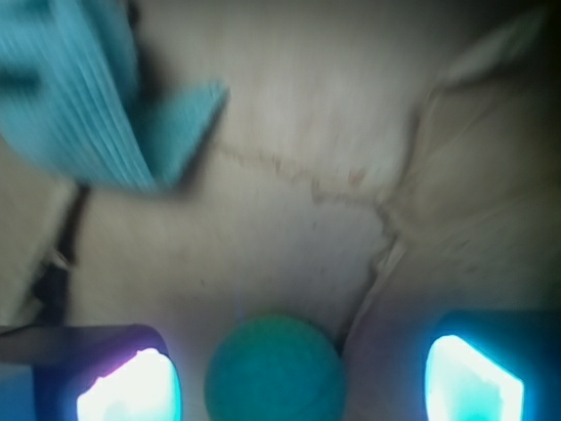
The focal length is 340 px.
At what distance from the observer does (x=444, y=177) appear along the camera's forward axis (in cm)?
10.4

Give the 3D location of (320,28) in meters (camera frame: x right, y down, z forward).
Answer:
(0.013, -0.059, 0.109)

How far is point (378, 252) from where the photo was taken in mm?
111

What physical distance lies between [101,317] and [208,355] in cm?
4.1

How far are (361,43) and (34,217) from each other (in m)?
0.128

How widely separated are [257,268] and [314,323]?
27 mm

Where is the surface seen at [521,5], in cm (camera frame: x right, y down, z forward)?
(7.5, -6.5, 9.8)

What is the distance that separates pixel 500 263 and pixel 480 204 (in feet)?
0.067

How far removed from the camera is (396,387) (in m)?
0.109

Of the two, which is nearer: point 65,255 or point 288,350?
point 288,350

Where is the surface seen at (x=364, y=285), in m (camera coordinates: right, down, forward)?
(0.028, 0.025, 0.112)

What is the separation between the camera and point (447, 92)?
10.1 cm

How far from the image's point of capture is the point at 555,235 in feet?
0.327

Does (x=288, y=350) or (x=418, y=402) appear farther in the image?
(x=418, y=402)

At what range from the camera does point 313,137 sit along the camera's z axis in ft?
0.366

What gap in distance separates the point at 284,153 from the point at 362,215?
0.109 ft

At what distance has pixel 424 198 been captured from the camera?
0.106 m

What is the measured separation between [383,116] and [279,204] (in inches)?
1.73

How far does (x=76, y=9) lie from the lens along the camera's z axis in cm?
6.3

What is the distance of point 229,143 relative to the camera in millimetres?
114
